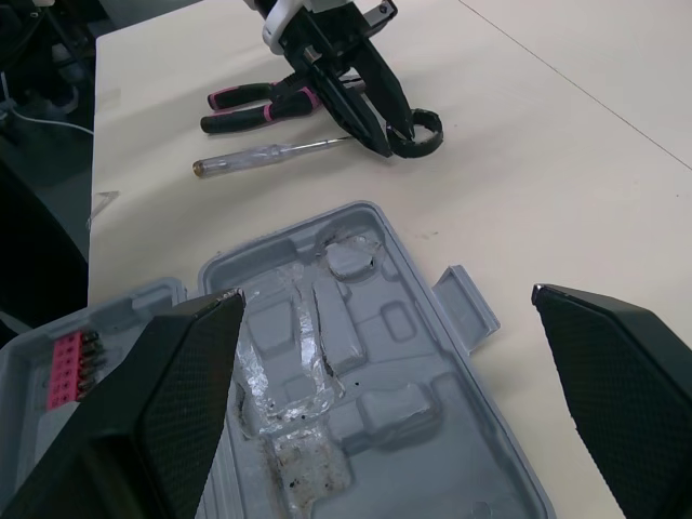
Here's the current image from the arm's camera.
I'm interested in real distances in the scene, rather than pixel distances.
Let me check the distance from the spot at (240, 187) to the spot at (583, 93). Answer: About 32 cm.
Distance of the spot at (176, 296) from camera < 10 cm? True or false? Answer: False.
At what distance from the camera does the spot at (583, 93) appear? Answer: About 38 cm.
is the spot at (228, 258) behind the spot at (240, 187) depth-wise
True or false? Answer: False.
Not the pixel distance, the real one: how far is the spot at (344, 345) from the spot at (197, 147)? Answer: About 27 cm.
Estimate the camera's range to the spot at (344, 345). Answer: About 26 cm.
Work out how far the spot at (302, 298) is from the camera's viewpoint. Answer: About 28 cm.
